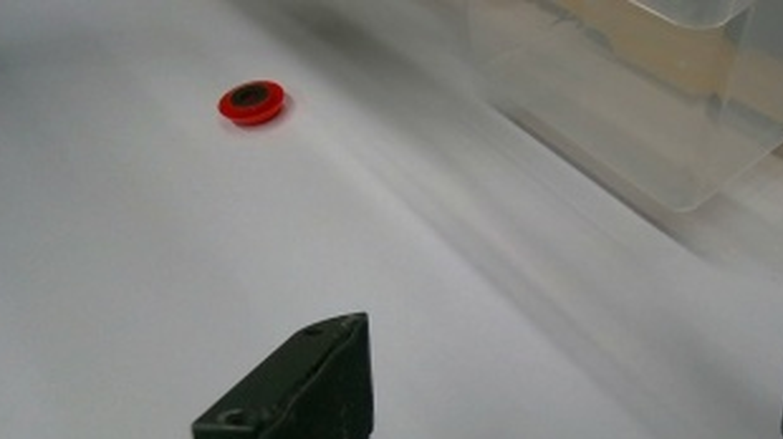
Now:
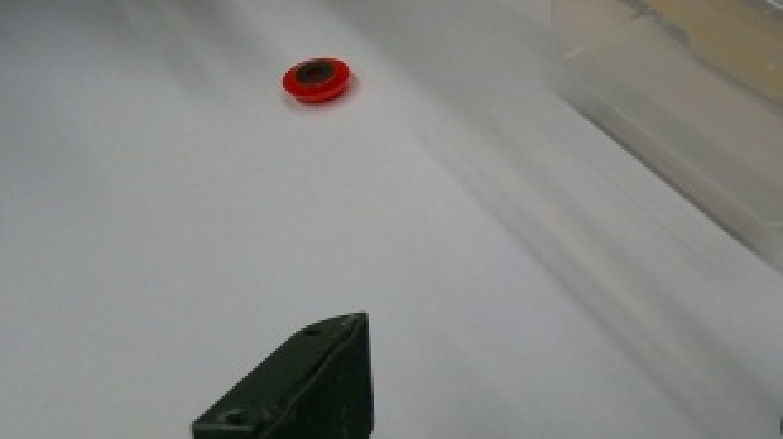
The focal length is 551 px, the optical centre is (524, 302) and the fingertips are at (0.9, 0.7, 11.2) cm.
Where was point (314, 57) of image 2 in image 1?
[249, 81]
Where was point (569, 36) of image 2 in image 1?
[493, 44]
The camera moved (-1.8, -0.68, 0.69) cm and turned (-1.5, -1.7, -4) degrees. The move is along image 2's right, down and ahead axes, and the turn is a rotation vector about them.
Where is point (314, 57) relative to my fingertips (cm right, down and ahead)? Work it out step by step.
In image 1: (249, 81)
Lens distortion: small
Without the rotation = (249, 81) rotated by (1.5, 1.7, 4) degrees = (283, 49)
Disparity in x = 283 - 314 = -31 px
Pixels from centre = 283 - 524 = -241 px
Depth = (focal length × move right - pixels from centre × move ahead) / disparity = (551 × (-1.8) - (-241) × 0.69) / (-31) = (-991.8 - (-166.29)) / (-31) = -825.51 / (-31) = 26.6 cm
Right of the camera = (x - centre x) × depth / focal length = (314 - 524) × 26.6 / 551 = -10.1 cm
Down from the camera = (y - centre y) × depth / focal length = (57 - 302) × 26.6 / 551 = -11.8 cm
Offset = (right, down, depth) - fingertips = (-10.1, -11.8, 26.6) - (0.9, 0.7, 11.2) = (-11.0, -12.5, 15.4) cm
Between the fingers? no
